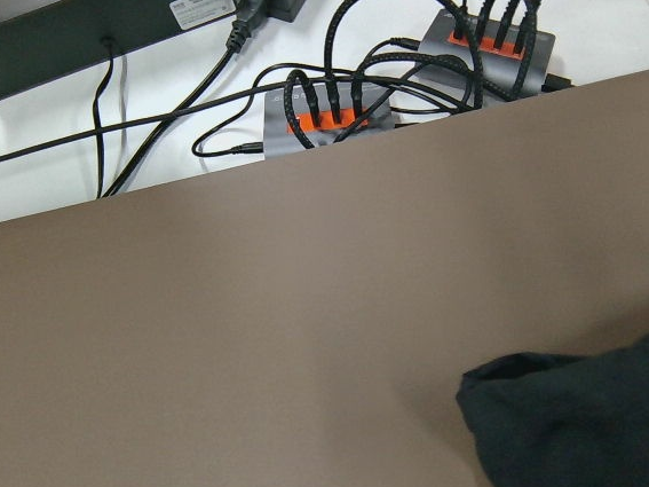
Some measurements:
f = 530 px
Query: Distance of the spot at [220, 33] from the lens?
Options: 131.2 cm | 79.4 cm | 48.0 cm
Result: 48.0 cm
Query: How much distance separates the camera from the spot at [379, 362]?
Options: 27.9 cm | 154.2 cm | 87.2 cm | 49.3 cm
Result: 27.9 cm
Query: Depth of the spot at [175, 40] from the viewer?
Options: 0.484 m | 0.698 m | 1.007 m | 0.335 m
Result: 0.484 m
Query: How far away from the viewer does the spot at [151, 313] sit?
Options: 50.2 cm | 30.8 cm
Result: 30.8 cm
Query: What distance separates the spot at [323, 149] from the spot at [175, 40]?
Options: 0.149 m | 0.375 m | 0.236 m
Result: 0.236 m
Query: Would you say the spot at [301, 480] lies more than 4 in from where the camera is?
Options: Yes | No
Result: Yes
